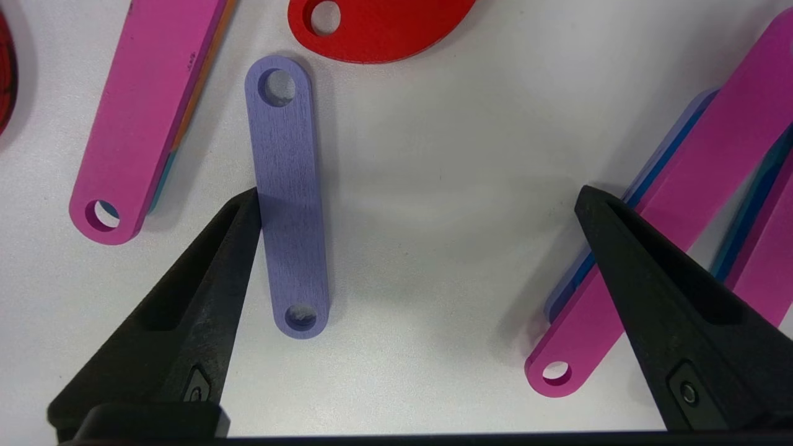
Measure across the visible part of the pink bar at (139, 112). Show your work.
Real span ≈ 2.1 cm
Edges: (101, 98), (178, 127)
Span in pixels = √((178 - 101)² + (127 - 98)²) = 82 px
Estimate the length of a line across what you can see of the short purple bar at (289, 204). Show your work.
Real span ≈ 8.8 cm
Edges: (275, 55), (302, 338)
Span in pixels = √((302 - 275)² + (338 - 55)²) = 284 px
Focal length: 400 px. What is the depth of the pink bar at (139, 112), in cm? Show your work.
Depth = focal length × real span / span in pixels = 400 × 2.1 / 82 = 10.2 cm
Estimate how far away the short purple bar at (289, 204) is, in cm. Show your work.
Depth = focal length × real span / span in pixels = 400 × 8.8 / 284 = 12.4 cm
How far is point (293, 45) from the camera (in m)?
0.113
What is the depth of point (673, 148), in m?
0.114
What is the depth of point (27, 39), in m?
0.113
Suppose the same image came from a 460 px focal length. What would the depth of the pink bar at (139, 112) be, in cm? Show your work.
Depth = focal length × real span / span in pixels = 460 × 2.1 / 82 = 11.8 cm
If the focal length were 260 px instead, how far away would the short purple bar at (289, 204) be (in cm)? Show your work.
Depth = focal length × real span / span in pixels = 260 × 8.8 / 284 = 8.1 cm
